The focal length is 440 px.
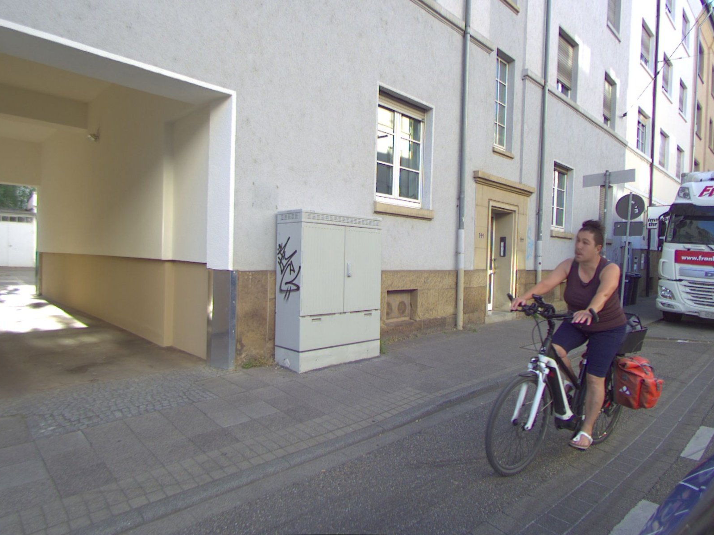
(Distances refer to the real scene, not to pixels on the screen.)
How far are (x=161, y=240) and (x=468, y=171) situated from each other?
5.69 m

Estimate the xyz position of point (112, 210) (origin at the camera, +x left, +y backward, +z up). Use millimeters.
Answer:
(4327, -7655, 979)

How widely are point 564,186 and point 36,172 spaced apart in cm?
1475

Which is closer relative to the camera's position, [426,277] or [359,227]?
[359,227]

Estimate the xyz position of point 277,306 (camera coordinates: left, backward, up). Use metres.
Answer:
(0.98, -5.45, -0.46)

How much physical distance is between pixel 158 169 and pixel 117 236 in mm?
2012

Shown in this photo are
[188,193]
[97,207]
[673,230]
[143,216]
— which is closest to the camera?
[188,193]

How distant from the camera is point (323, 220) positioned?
17.3 feet

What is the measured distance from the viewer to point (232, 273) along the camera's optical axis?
199 inches

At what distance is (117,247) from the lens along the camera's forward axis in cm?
745

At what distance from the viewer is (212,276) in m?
5.19

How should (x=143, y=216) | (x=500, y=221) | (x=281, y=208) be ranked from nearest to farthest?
(x=281, y=208)
(x=143, y=216)
(x=500, y=221)

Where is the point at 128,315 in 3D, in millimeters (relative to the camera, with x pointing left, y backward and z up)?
(3816, -7272, -772)

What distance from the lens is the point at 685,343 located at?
832 centimetres

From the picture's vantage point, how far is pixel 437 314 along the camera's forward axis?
8000mm

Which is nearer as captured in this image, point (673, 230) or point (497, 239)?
point (497, 239)

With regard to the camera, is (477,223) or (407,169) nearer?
(407,169)

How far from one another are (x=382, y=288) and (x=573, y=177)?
8.54 meters

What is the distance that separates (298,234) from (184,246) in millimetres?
1796

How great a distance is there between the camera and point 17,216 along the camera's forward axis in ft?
77.4

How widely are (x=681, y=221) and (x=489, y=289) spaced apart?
5.65 meters

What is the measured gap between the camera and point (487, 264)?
362 inches

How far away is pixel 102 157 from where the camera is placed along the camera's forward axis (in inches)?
314
